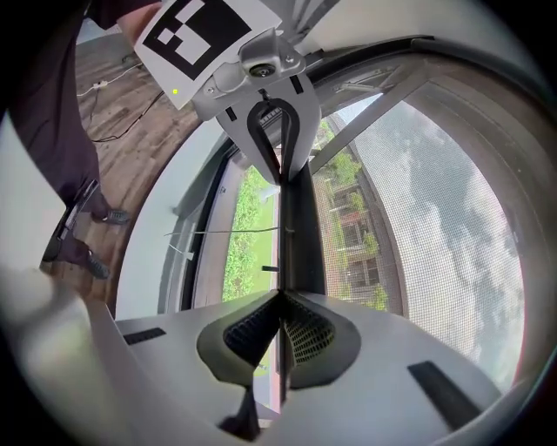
Which one is more distant from the lens: the spot at (219, 240) or the bar located at (303, 234)?
Answer:
The spot at (219, 240).
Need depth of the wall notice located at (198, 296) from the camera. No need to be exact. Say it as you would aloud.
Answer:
Not found.
